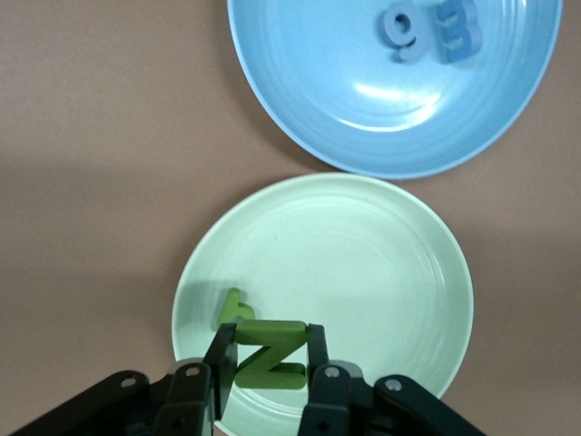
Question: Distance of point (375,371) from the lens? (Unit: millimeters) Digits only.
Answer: 262

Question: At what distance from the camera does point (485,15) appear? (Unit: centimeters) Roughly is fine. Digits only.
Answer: 22

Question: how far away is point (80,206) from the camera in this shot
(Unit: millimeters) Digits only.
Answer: 220

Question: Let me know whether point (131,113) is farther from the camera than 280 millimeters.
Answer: no

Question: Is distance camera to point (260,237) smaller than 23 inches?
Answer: yes

